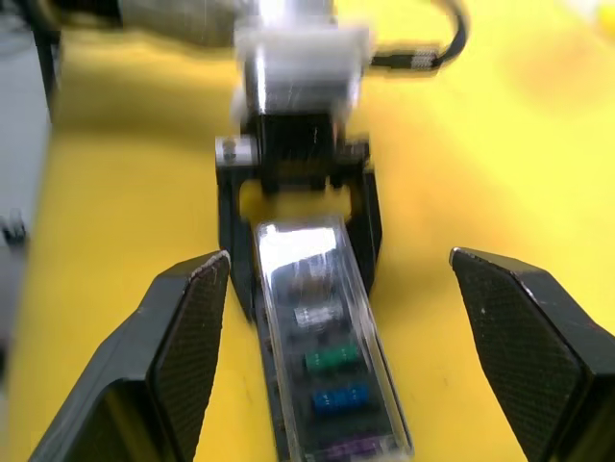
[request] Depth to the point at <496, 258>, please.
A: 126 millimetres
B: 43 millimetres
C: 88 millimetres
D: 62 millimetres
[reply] C
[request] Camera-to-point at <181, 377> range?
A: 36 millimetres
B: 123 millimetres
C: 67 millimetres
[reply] C
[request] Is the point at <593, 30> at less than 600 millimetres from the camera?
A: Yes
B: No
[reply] A
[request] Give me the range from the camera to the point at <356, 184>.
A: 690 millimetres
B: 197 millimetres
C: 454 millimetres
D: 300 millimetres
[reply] B
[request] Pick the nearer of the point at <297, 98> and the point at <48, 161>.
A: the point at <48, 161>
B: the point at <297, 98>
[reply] B
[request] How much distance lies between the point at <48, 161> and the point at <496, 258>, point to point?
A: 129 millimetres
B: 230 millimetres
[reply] B
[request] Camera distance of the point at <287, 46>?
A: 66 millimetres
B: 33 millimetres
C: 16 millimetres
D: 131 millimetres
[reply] D
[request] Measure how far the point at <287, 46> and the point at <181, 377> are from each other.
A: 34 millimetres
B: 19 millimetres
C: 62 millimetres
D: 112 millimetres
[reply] D
